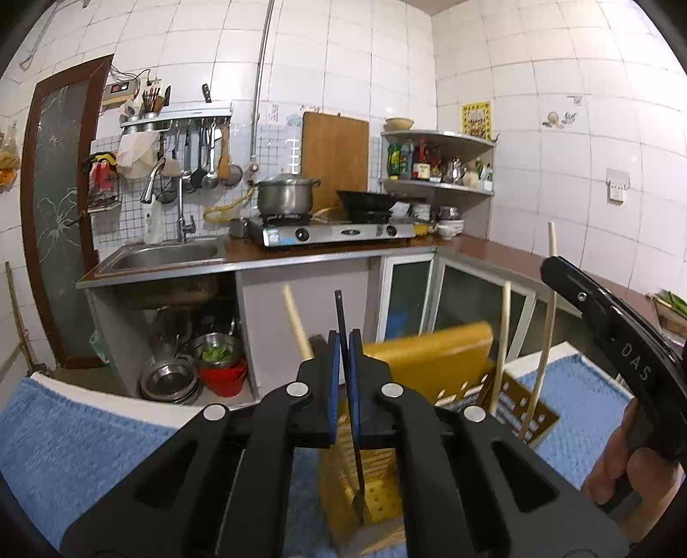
How wide should I open the fingers to get around the steel pot? Measure in centimetres. A rough figure will do. -> 23
Looking at this photo, what's the depth of the gas stove? Measure in centimetres. A rough figure will do. -> 104
Roughly how far is the steel pot at (285, 195) from the sink at (168, 253) in the actual scene? Measure in centimetres. A rough figure will do. -> 54
What's the depth of the steel pot in this frame? Measure in centimetres. A rough figure will do. -> 102
What's the distance from my viewpoint to the sink? Measure in centimetres. A rough figure will do. -> 89
